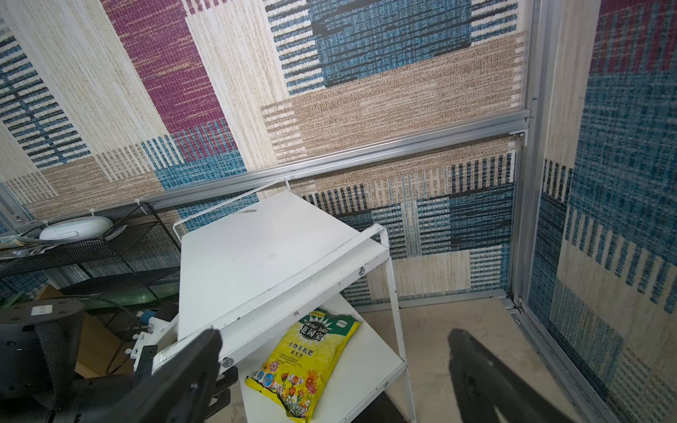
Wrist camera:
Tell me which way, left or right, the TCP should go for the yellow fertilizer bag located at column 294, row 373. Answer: left
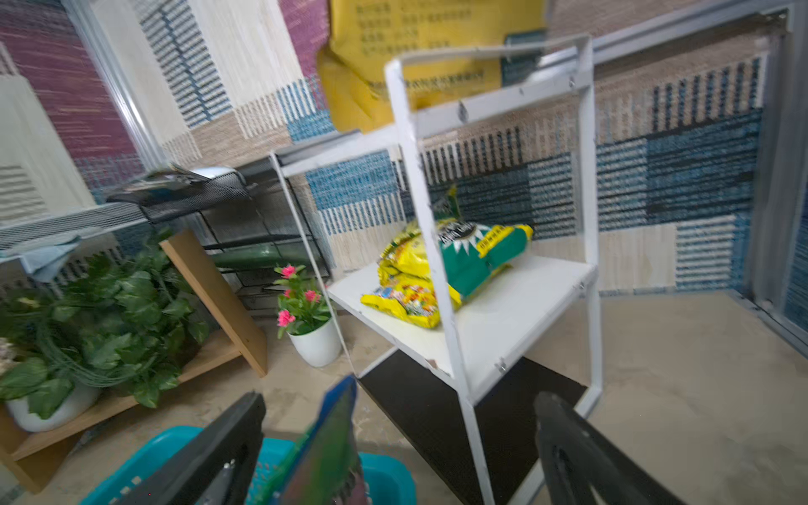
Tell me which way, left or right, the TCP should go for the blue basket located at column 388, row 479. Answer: left
